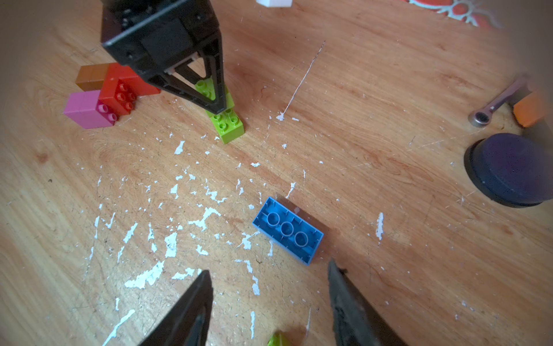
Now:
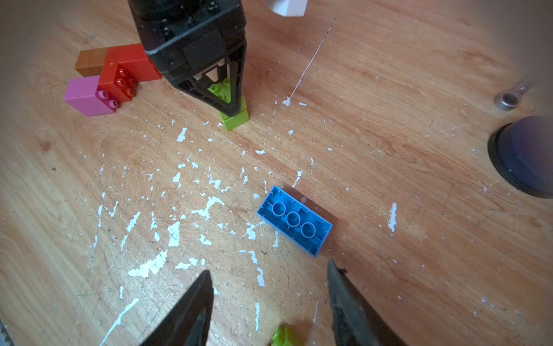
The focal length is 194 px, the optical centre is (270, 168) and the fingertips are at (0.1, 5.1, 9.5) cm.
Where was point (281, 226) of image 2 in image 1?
[275, 235]
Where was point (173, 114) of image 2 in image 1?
[171, 128]
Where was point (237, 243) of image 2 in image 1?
[232, 252]
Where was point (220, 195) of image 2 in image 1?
[216, 206]
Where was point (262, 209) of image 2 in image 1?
[258, 220]
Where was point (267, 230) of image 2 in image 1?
[262, 240]
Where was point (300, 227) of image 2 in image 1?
[293, 237]
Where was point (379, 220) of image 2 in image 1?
[367, 229]
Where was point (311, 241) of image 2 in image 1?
[303, 250]
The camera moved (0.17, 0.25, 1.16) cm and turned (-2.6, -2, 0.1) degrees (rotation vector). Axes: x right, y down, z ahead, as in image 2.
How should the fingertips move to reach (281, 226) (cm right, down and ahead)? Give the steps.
Match in image 1: (275, 235)
Lens distortion: small
Corrected for the turn = (275, 235) rotated by (2.6, 2, -0.1) degrees = (282, 225)
Shift in x = 282 - 281 = 1 px, too small to triangulate
Depth ~ 18.9 cm
Right of the camera ~ 1.1 cm
Down from the camera ~ 5.3 cm
Offset = (right, down, depth) - fingertips = (1.1, 5.3, 18.9) - (0.1, 5.1, 9.5) = (1.0, 0.2, 9.4) cm
Would the fingertips close on that exact spot? no
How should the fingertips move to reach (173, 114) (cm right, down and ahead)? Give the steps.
Match in image 1: (171, 128)
Lens distortion: small
Corrected for the turn = (171, 128) rotated by (2.6, 2, -0.1) degrees = (178, 120)
Shift in y = 120 - 114 = 6 px, too small to triangulate
Depth ~ 25.5 cm
Right of the camera ~ -12.8 cm
Down from the camera ~ -6.6 cm
Offset = (right, down, depth) - fingertips = (-12.8, -6.6, 25.5) - (0.1, 5.1, 9.5) = (-12.9, -11.7, 16.0) cm
Would the fingertips close on that exact spot? no
